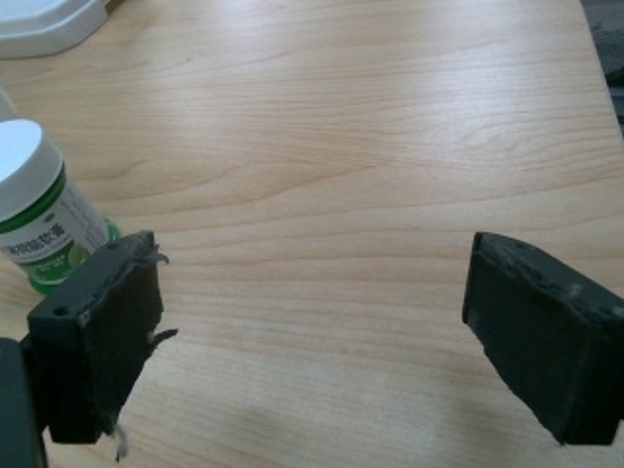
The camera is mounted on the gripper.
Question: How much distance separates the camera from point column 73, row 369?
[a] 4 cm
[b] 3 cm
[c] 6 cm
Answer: c

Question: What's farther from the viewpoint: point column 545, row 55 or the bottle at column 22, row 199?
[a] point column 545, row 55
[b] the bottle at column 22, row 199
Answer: a

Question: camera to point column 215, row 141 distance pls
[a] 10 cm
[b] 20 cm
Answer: b

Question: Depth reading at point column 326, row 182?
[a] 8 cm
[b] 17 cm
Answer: b

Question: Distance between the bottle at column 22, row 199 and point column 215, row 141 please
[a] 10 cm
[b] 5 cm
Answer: a

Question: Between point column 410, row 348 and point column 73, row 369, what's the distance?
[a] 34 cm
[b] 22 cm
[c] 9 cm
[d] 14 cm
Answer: c

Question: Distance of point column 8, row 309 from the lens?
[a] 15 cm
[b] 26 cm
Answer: a

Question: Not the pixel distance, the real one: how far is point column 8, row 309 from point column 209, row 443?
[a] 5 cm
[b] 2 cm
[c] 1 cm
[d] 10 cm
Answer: d

